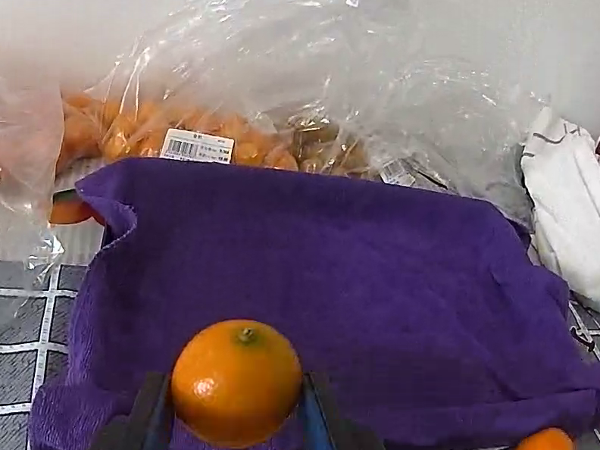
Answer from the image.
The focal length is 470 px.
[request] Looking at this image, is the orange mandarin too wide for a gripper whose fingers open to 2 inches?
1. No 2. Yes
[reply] 1
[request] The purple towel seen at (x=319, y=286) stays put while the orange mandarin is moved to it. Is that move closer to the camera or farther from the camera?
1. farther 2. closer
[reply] 1
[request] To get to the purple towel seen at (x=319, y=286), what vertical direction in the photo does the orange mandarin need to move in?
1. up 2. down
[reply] 1
